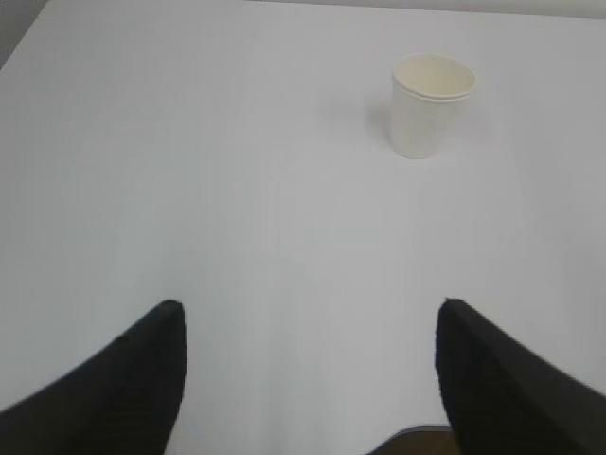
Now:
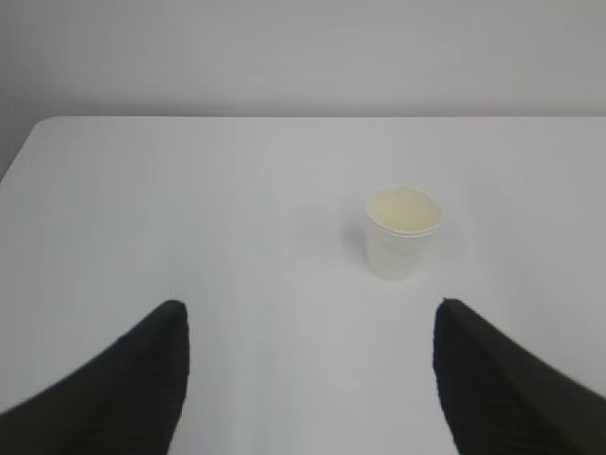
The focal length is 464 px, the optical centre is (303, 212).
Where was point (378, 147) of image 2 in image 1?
[405, 35]
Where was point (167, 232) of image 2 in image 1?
[183, 104]
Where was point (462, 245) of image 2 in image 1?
[490, 129]
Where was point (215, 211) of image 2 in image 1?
[233, 87]
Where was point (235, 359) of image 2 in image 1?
[252, 218]
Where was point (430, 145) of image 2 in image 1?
[461, 36]
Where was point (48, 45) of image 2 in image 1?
out of view
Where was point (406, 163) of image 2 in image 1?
[435, 51]
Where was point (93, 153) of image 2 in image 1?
[107, 28]
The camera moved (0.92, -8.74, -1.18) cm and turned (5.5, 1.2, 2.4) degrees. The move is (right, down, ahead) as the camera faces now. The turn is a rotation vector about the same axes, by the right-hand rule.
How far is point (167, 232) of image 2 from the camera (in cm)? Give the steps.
Same point in image 1: (183, 104)
Lens distortion: small
With the camera's turn undone = (183, 104) rotated by (-5.5, -1.2, -2.4) degrees = (171, 155)
Parallax in y = 155 - 232 = -77 px
Pixels from centre = 155 - 212 = -57 px
Depth = (focal length * move down - pixels from centre * move ahead) / parallax = (464 * (-8.74) - (-57) * (-1.18)) / (-77) = (-4055.36 - 67.26) / (-77) = -4122.62 / (-77) = 53.5 cm
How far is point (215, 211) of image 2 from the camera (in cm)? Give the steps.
Same point in image 1: (233, 87)
Lens distortion: small
With the camera's turn undone = (233, 87) rotated by (-5.5, -1.2, -2.4) degrees = (220, 137)
Parallax in y = 137 - 211 = -74 px
Pixels from centre = 137 - 212 = -75 px
Depth = (focal length * move down - pixels from centre * move ahead) / parallax = (464 * (-8.74) - (-75) * (-1.18)) / (-74) = (-4055.36 - 88.5) / (-74) = -4143.86 / (-74) = 56.0 cm
